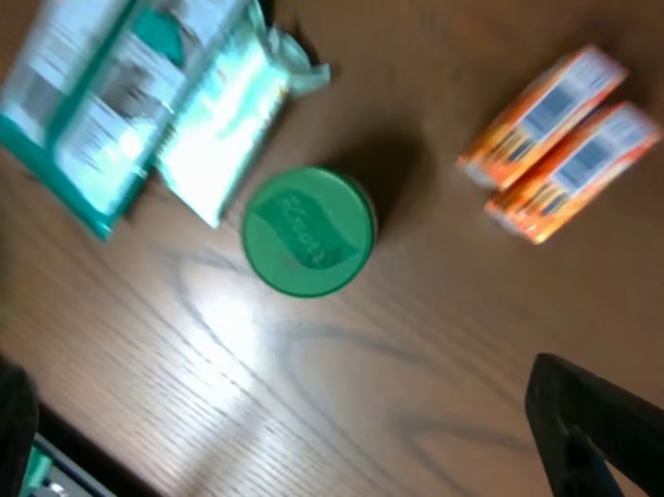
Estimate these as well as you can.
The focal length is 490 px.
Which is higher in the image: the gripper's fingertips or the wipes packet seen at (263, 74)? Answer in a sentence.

The wipes packet seen at (263, 74) is higher in the image.

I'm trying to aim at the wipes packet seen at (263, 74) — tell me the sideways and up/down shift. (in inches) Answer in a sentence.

The offset is 0.2 inches to the left and 1.3 inches up.

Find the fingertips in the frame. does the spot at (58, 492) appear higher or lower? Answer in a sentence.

The spot at (58, 492) is lower in the frame.

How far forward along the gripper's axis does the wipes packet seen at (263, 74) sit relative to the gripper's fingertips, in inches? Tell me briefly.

Looks like 9.1 inches.

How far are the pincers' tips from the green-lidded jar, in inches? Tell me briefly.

Around 5.8 inches, I'd say.

